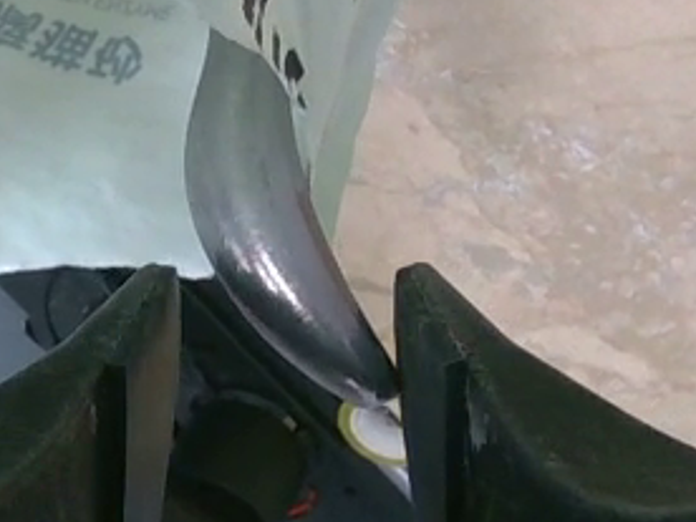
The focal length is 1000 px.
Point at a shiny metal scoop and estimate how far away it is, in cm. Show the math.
Pixel: (258, 225)
Endpoints: (207, 253), (313, 211)
Apparent size = sqrt((313 - 207)^2 + (253 - 211)^2) = 114 px
Actual size ≈ 1.6 cm
Distance from the camera = focal length * actual size / apparent size = 1000 * 1.6 / 114 = 14.0 cm
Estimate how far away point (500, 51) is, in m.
0.356
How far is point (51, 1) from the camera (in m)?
0.163
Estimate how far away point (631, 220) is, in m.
0.373
